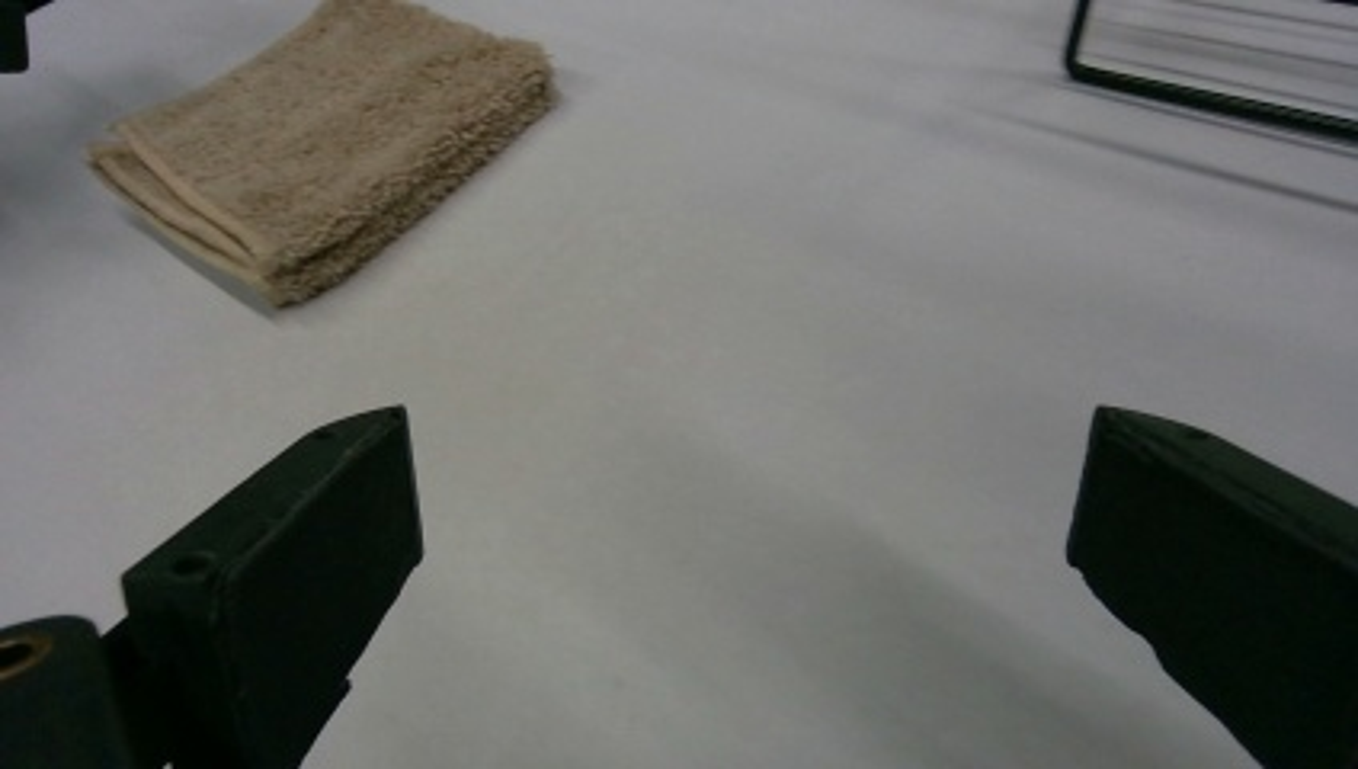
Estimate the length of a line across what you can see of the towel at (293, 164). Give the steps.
True size ≈ 13.4 cm
Endpoints: (170, 236), (508, 39)
Apparent size = √((508 - 170)² + (236 - 39)²) = 391 px
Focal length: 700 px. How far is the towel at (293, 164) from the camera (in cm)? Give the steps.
Depth = focal length × true size / apparent size = 700 × 13.4 / 391 = 24.0 cm
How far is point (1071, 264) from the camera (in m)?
0.17
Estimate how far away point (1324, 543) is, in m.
0.06
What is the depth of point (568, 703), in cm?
13.5
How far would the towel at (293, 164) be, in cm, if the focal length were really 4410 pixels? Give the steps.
Depth = focal length × true size / apparent size = 4410 × 13.4 / 391 = 151.1 cm
